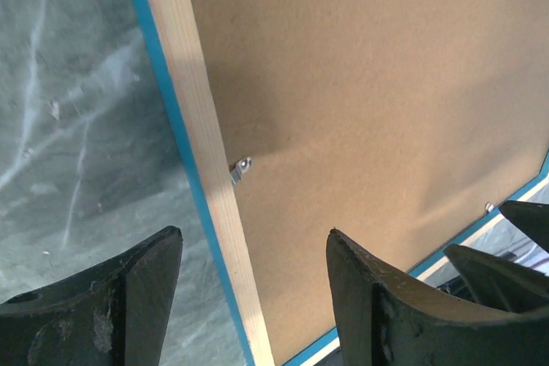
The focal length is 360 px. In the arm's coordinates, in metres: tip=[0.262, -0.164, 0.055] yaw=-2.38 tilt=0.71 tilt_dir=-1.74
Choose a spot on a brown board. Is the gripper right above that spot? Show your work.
Brown board: pixel (389, 95)
Spot straight below the gripper: (219, 204)
Gap right in the image ≈ 0.119 m
Gap up in the image ≈ 0.037 m
Image right, in the arm's axes = (cos(yaw), sin(yaw)) = (cos(-2.38), sin(-2.38)) = (-0.724, -0.690)
Image up, in the arm's axes = (-sin(yaw), cos(yaw)) = (0.690, -0.724)
Move = gap right · image right + gap up · image up = 0.119 · (-0.724, -0.690) + 0.037 · (0.690, -0.724) = (-0.061, -0.109) m
Goal = tip + move = (0.262, -0.164) + (-0.061, -0.109) = (0.201, -0.273) m
Distance to move = √((-0.061)² + (-0.109)²) = 0.125 m
Lined up (within 0.02 m)? 0.125 ≥ 0.02, so no
